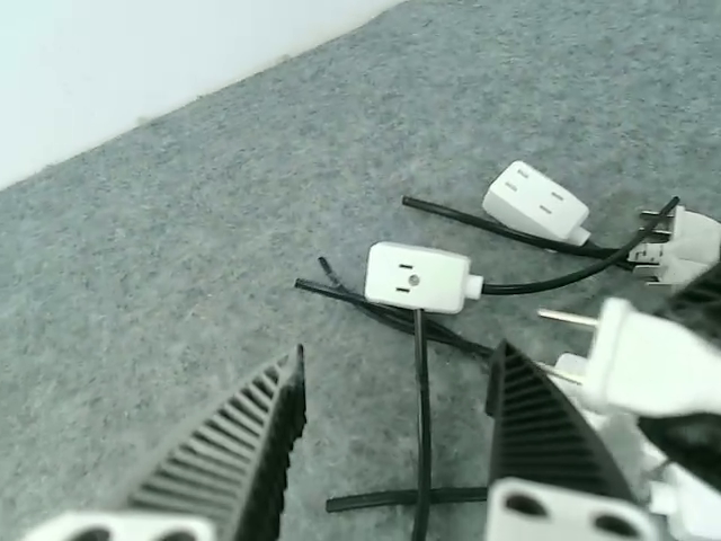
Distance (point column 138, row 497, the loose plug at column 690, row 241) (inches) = 10.5
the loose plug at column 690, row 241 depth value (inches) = 9.9
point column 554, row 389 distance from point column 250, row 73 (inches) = 14.9
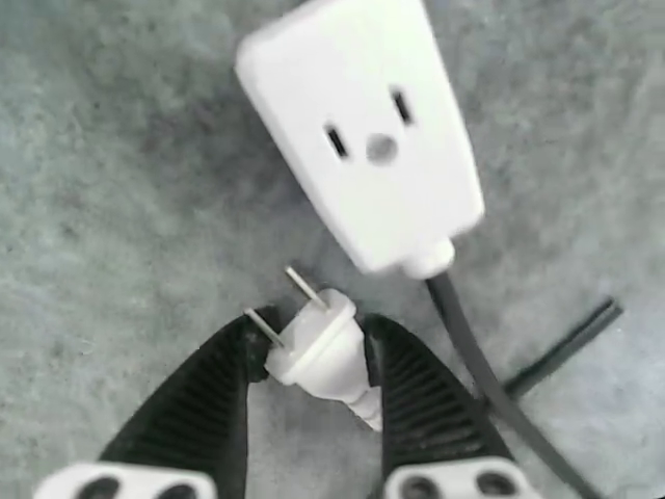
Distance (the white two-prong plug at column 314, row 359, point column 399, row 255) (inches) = 1.3
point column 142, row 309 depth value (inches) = 4.5
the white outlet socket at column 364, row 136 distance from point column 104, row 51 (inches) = 2.1
